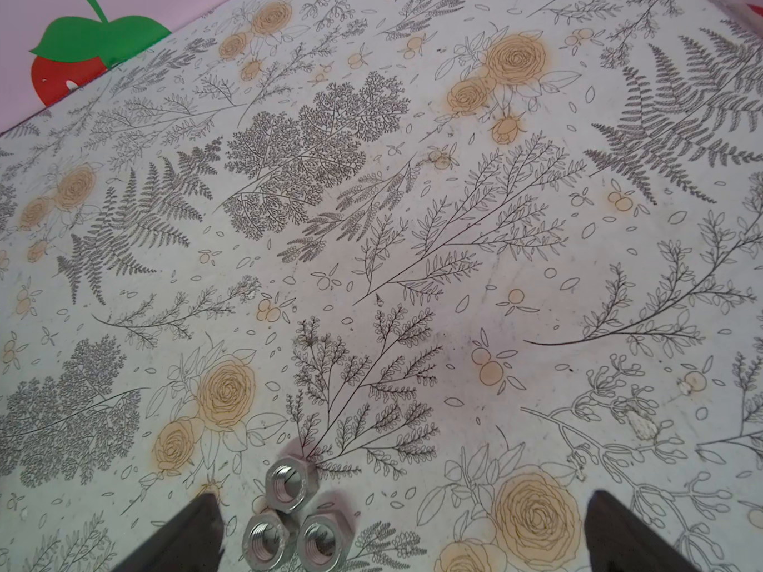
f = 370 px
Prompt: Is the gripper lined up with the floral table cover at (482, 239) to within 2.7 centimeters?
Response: no

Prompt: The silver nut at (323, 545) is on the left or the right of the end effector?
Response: left

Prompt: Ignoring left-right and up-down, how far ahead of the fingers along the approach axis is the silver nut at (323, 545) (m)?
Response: about 0.055 meters

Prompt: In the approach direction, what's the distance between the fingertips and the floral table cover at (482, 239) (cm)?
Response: about 15.5 centimeters

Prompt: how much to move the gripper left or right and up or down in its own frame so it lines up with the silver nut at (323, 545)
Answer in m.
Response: left 0.041 meters; down 0.098 meters

